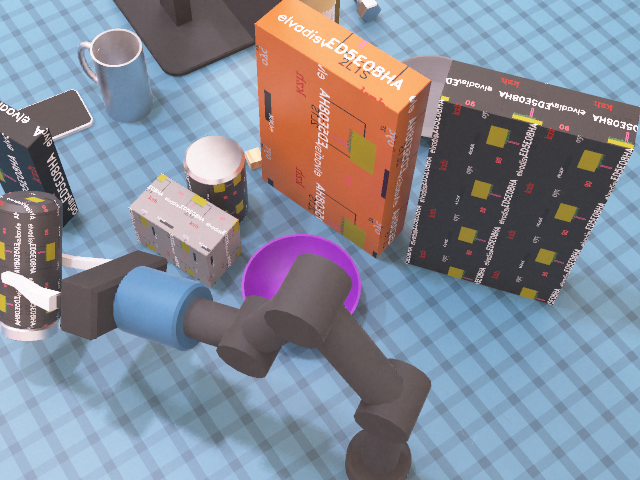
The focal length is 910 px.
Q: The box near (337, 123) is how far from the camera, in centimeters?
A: 99.3 centimetres.
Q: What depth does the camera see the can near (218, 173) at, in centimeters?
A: 107.8 centimetres.
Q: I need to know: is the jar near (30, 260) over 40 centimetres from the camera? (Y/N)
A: Y.
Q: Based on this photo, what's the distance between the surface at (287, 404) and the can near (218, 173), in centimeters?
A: 28.2 centimetres.
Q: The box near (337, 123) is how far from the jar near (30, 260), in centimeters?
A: 35.7 centimetres.
